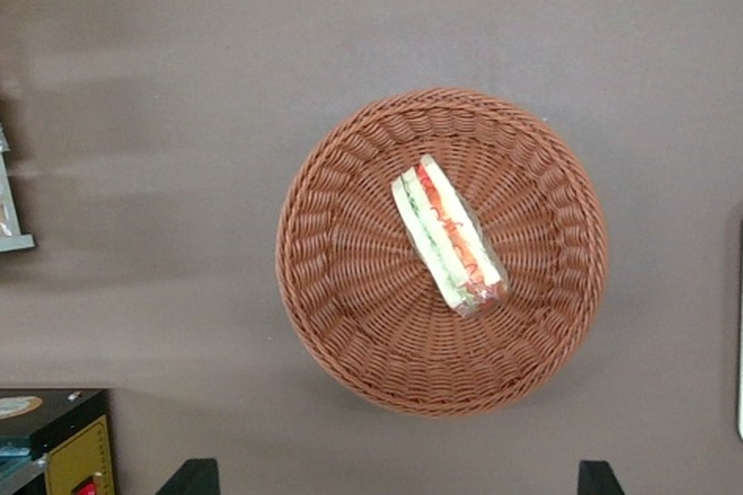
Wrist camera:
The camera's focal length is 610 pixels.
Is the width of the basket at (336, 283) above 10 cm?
yes
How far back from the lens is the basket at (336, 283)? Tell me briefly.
58.8 cm from the camera.
